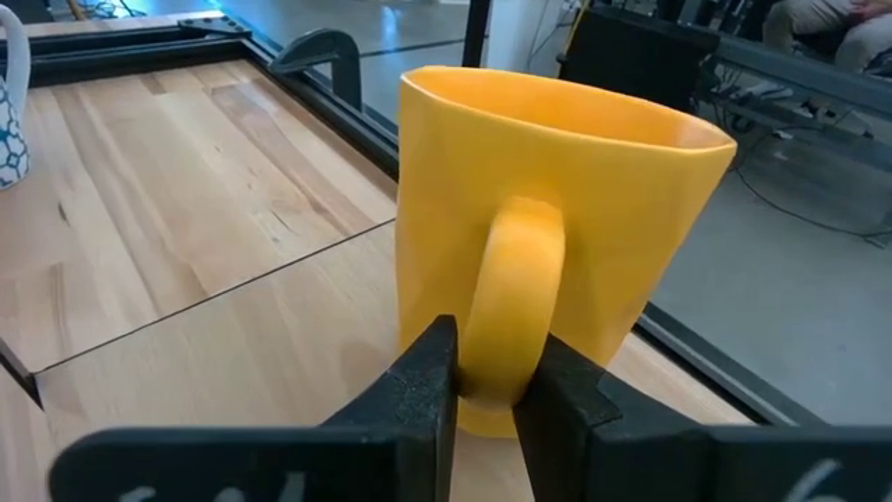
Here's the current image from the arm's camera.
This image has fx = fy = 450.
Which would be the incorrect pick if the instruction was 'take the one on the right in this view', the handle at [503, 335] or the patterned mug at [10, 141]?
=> The patterned mug
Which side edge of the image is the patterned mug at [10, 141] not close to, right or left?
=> Right
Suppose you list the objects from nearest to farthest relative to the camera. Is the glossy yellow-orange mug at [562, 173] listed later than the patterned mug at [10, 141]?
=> No
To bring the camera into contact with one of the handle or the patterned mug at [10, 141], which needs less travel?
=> The handle
